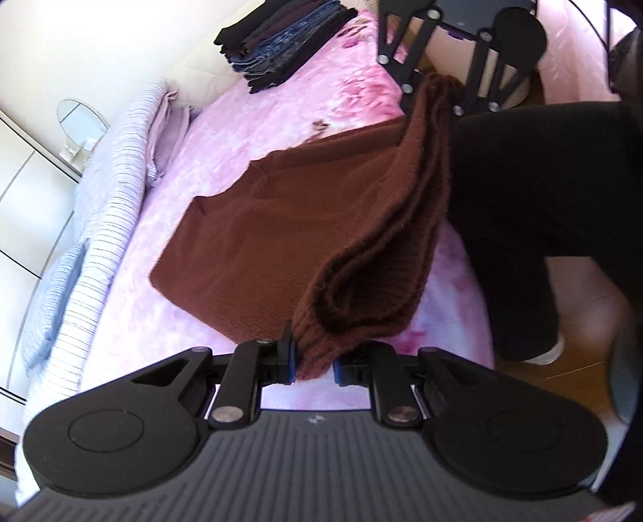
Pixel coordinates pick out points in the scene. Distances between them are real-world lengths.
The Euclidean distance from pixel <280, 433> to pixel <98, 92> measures seventy-six inches.
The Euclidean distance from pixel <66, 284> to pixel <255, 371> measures thirty-eight inches.
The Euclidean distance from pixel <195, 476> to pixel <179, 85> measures fifty-six inches.
